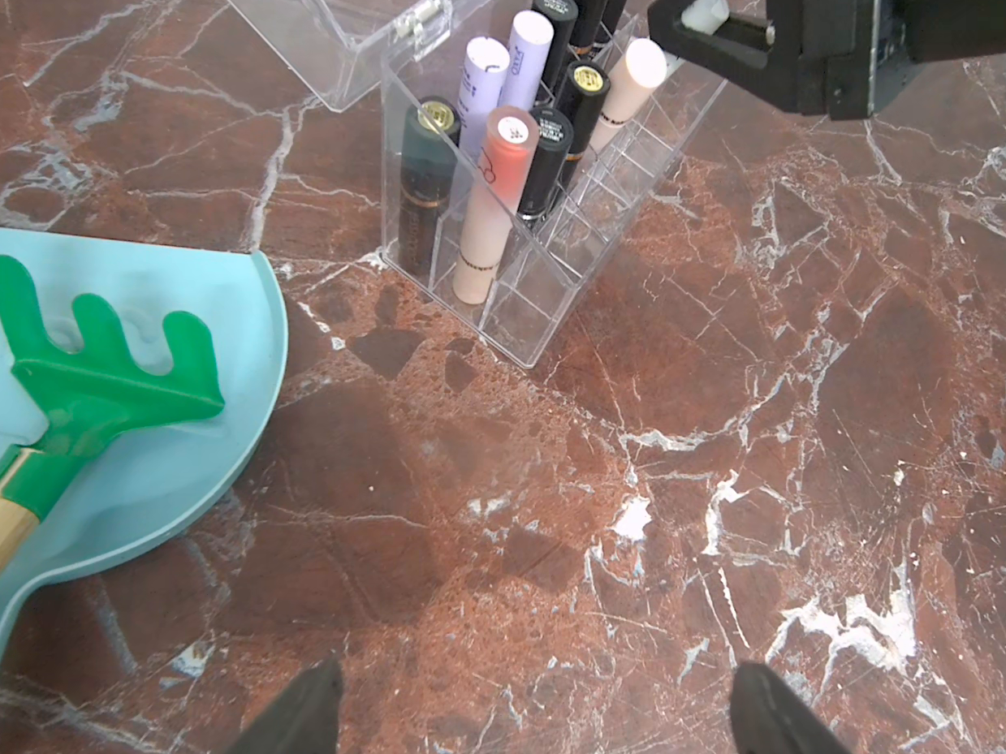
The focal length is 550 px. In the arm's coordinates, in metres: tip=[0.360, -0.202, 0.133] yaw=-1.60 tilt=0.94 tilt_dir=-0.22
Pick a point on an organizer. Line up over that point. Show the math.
Organizer: at (370, 3)
Going straight down, the gripper lands at: (449, 677)
Gap right in the picture ~ -0.067 m
Gap up in the picture ~ 0.329 m
Picture right, in the arm's axes = (cos(yaw), sin(yaw)) = (cos(-1.60), sin(-1.60)) = (-0.029, -1.000)
Picture up, in the arm's axes = (-sin(yaw), cos(yaw)) = (1.000, -0.029)
Move = gap right * picture right + gap up * picture up = -0.067 * (-0.029, -1.000) + 0.329 * (1.000, -0.029) = (0.331, 0.057) m
Target = tip + move = (0.360, -0.202) + (0.331, 0.057) = (0.691, -0.145) m
Length of the move = sqrt(0.331**2 + 0.057**2) = 0.336 m
Lined up to begin with (within 0.02 m)? 0.336 >= 0.02, so no
